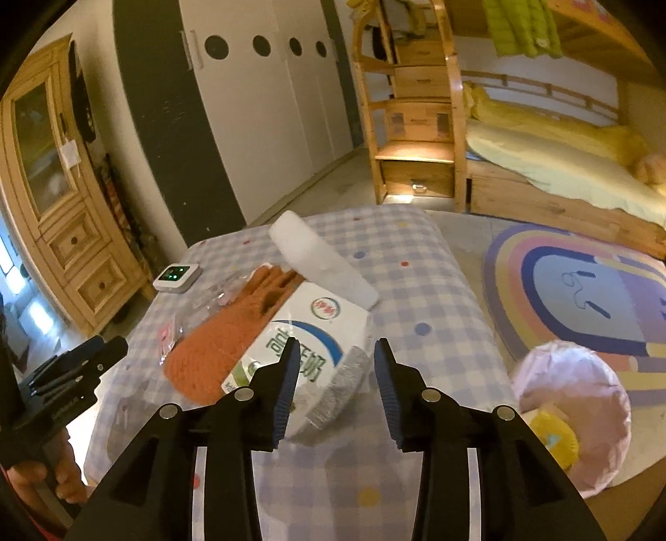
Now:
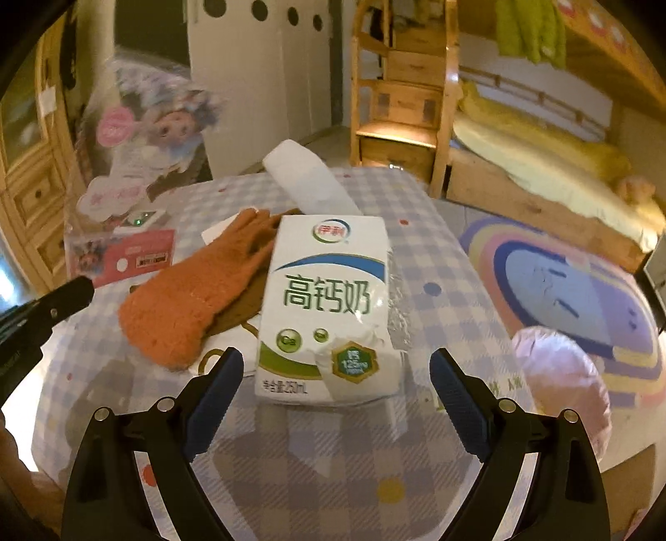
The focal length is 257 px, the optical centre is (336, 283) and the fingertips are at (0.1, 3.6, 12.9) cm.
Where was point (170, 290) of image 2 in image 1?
[203, 347]
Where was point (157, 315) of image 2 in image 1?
[194, 367]
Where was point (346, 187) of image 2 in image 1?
[355, 232]
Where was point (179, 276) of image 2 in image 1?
[210, 335]
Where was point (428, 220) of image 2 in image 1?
[428, 257]
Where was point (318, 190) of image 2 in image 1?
[320, 263]
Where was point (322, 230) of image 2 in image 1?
[319, 305]
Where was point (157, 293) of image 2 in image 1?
[193, 350]
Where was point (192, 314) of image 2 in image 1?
[221, 365]
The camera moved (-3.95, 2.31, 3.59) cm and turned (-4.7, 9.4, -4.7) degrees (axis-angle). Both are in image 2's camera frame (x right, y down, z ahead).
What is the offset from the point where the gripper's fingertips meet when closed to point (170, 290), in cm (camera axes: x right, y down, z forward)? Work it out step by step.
Match in image 1: (203, 347)
Lens distortion: too large to triangulate
Estimated depth: about 15.5 cm
Right of the camera: about -11.8 cm
Down from the camera: about 0.5 cm
Offset = (right, down, depth) - fingertips = (-11.8, 0.5, 15.5) - (0.1, 3.6, 12.9) = (-11.9, -3.1, 2.6) cm
Between the fingers? no
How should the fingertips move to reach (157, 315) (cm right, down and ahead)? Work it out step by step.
Match in image 1: (194, 367)
Lens distortion: too large to triangulate
Estimated depth: about 14.0 cm
Right of the camera: about -11.9 cm
Down from the camera: about 2.1 cm
Offset = (right, down, depth) - fingertips = (-11.9, 2.1, 14.0) - (0.1, 3.6, 12.9) = (-12.0, -1.5, 1.1) cm
Between the fingers? no
